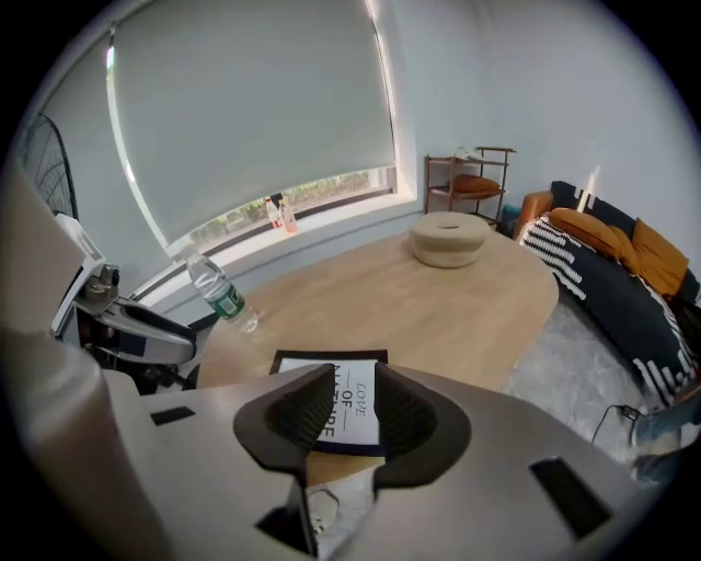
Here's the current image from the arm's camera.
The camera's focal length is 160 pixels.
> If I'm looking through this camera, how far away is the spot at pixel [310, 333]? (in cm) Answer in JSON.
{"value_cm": 35}
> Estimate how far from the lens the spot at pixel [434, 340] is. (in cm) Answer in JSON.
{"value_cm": 29}
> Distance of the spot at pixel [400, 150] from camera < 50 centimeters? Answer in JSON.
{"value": false}
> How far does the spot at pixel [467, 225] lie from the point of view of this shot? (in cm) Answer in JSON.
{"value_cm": 41}
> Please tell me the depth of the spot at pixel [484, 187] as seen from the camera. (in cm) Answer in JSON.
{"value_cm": 105}
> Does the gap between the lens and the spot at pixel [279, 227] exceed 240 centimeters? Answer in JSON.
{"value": false}
